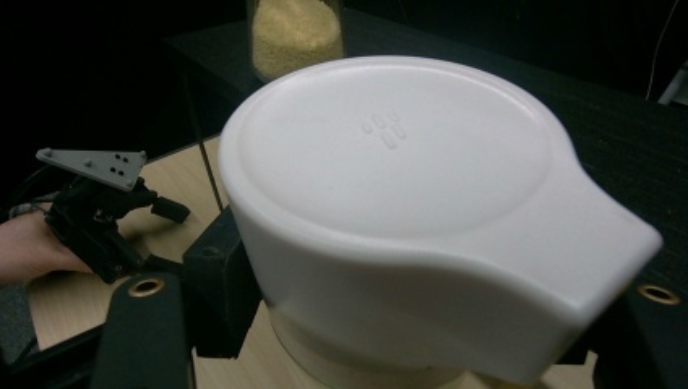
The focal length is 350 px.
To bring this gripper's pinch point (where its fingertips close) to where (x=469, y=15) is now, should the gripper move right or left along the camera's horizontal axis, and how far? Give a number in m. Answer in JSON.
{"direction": "right", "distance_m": 0.561}

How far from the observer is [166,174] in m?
0.493

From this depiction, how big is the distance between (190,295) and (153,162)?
0.506 m

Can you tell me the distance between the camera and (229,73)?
23.7cm

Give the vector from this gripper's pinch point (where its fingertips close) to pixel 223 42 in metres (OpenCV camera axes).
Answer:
(-0.105, -0.131, 0.169)

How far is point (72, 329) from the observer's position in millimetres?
320

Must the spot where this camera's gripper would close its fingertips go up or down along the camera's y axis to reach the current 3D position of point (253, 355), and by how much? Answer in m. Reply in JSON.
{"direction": "down", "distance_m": 0.132}

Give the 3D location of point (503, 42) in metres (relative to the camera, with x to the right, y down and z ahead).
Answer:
(0.839, -0.795, 1.822)

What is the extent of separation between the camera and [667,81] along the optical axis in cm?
172.8

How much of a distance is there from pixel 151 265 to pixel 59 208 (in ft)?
0.295

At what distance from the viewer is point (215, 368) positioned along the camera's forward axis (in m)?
0.296

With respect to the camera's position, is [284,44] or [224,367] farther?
[224,367]

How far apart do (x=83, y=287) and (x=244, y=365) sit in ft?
0.633

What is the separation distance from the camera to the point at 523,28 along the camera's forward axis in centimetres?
182.2

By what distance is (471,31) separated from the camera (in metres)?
1.639

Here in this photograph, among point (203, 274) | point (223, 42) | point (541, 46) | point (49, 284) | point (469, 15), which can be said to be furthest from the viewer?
point (541, 46)

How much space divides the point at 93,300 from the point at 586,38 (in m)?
2.439

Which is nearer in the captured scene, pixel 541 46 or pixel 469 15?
pixel 469 15

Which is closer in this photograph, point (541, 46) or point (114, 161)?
point (114, 161)

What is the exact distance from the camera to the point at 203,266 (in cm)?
7.3

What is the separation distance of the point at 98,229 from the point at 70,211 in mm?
26

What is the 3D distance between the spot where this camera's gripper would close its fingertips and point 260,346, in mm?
250

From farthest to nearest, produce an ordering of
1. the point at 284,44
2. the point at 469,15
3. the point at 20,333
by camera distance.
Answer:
the point at 469,15 → the point at 20,333 → the point at 284,44

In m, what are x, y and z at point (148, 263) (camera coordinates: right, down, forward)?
(-0.186, 0.065, 0.336)

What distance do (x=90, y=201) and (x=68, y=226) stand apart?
0.026 m

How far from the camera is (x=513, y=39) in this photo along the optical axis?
6.061ft

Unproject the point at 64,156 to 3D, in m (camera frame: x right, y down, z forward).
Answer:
(-0.219, -0.031, 0.275)
